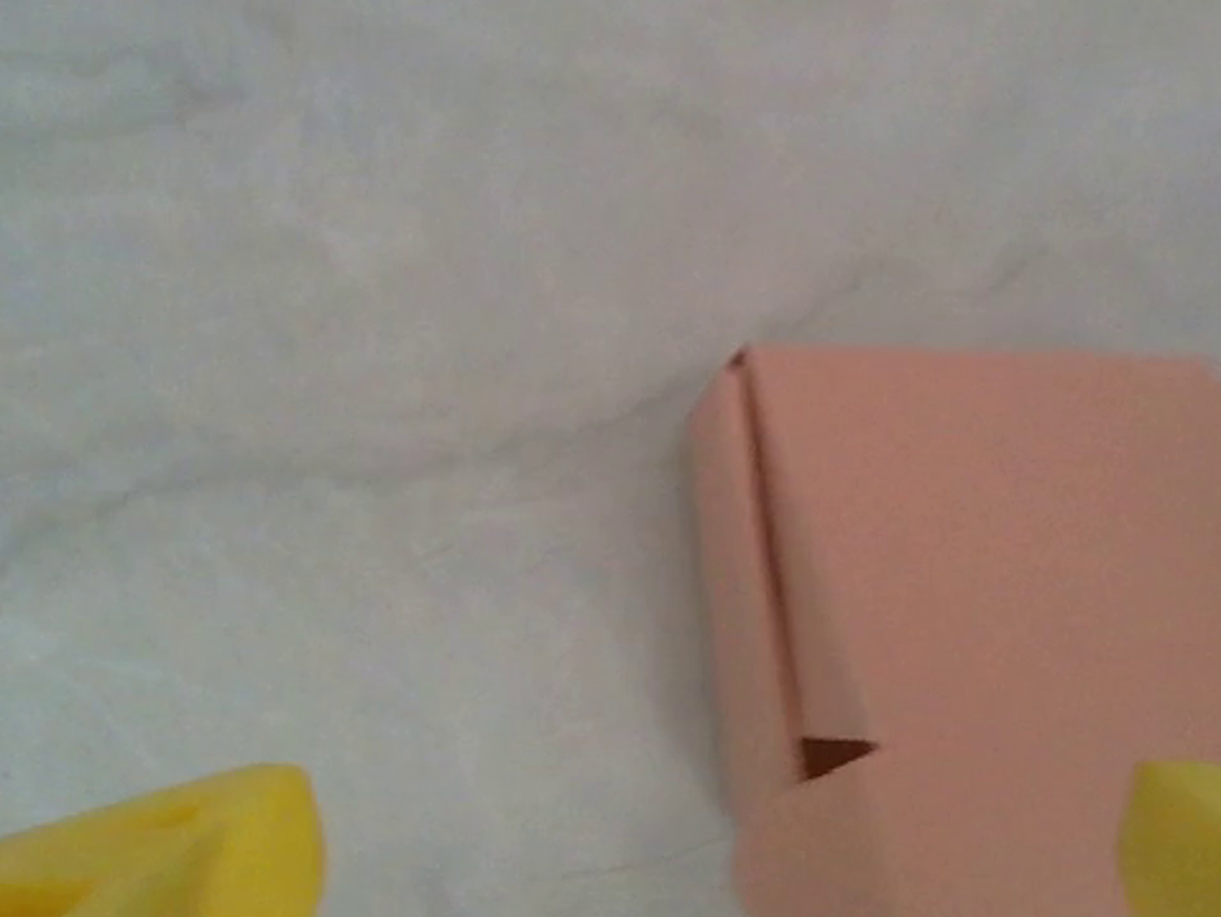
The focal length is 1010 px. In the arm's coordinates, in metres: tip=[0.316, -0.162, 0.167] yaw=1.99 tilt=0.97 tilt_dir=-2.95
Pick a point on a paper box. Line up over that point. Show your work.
Paper box: at (1007, 665)
Spot straight below the gripper: (507, 898)
Gap right in the picture ≈ 0.086 m
Gap up in the picture ≈ 0.040 m
Picture right, in the arm's axes = (cos(yaw), sin(yaw)) = (cos(1.99), sin(1.99)) = (-0.407, 0.913)
Picture up, in the arm's axes = (-sin(yaw), cos(yaw)) = (-0.913, -0.407)
Move = gap right × picture right + gap up × picture up = 0.086 × (-0.407, 0.913) + 0.040 × (-0.913, -0.407) = (-0.072, 0.062) m
New position = tip + move = (0.316, -0.162) + (-0.072, 0.062) = (0.244, -0.100) m
Distance to move = √((-0.072)² + 0.062²) = 0.095 m
Lined up to begin with (within 0.02 m)? 0.095 ≥ 0.02, so no
